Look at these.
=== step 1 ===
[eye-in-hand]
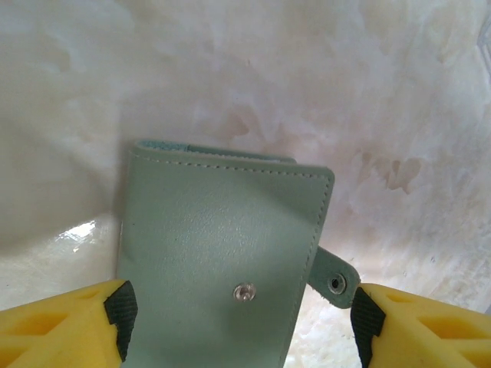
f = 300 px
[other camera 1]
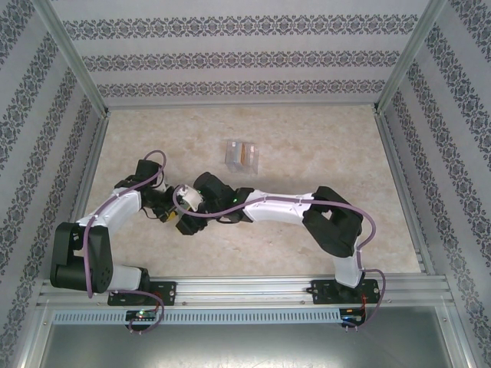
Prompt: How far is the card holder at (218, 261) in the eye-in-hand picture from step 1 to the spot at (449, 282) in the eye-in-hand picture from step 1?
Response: 0.405 m

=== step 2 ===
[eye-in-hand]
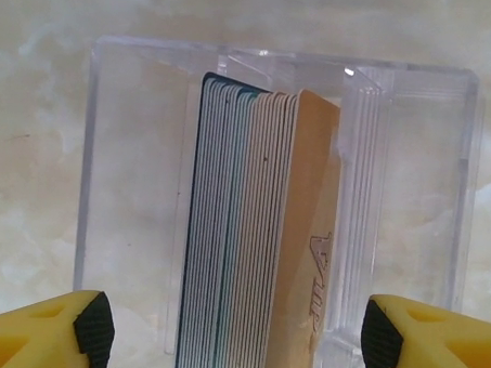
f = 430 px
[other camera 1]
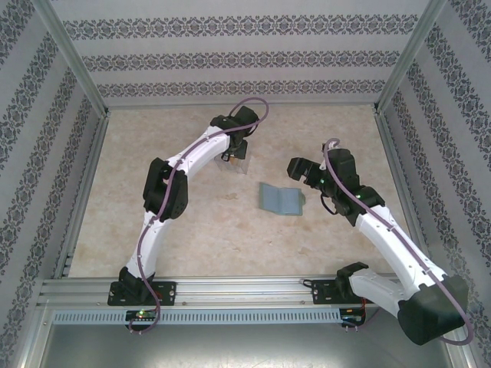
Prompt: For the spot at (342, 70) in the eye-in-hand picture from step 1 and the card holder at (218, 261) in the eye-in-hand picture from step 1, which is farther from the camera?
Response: the spot at (342, 70) in the eye-in-hand picture from step 1

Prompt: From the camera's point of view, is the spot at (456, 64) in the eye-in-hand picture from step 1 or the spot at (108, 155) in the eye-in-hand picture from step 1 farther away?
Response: the spot at (456, 64) in the eye-in-hand picture from step 1

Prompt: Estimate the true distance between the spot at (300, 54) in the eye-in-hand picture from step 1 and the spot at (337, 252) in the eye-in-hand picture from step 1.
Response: 0.137 m

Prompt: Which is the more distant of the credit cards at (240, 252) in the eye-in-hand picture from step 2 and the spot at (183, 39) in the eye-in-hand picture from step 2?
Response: the spot at (183, 39) in the eye-in-hand picture from step 2

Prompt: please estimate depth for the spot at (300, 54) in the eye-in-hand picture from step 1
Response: 0.129 m

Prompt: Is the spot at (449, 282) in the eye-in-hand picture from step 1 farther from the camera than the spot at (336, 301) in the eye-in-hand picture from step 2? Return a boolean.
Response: true

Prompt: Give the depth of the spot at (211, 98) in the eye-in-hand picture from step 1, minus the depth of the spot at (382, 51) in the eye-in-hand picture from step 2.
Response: -0.041 m

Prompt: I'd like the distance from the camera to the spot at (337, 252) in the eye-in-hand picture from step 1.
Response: 0.210 m

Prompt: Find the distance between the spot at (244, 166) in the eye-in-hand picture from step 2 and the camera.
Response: 0.094 m

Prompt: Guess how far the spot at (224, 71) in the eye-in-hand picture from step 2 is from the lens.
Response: 0.167 m

